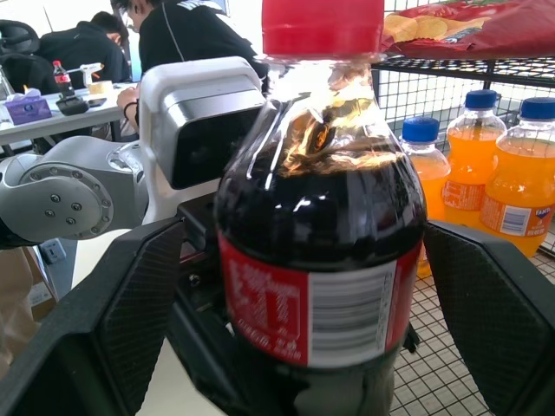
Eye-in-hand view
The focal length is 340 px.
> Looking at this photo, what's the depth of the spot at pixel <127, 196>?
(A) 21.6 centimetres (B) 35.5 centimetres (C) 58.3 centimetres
A
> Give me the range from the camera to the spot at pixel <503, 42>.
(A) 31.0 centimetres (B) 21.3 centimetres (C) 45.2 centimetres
B
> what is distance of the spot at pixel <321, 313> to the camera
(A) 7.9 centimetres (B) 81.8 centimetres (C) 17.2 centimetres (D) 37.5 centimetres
A
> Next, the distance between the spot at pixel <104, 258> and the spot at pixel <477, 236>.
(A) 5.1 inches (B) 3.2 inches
B
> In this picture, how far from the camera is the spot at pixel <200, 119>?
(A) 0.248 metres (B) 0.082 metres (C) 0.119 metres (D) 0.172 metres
C
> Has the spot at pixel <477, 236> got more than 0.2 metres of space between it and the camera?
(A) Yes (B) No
B
